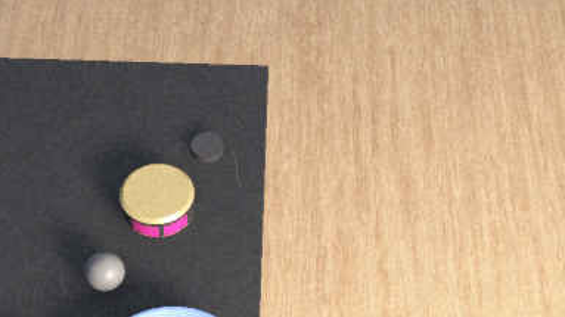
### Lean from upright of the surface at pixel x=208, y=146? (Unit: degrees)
90°

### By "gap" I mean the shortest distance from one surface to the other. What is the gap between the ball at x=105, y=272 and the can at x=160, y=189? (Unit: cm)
4.8 centimeters

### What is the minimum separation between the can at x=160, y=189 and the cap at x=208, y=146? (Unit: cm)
4.0 centimeters

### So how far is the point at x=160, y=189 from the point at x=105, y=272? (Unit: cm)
12.4 centimeters

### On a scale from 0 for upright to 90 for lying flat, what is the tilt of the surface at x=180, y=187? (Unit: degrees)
89°

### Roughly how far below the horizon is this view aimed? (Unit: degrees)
52°

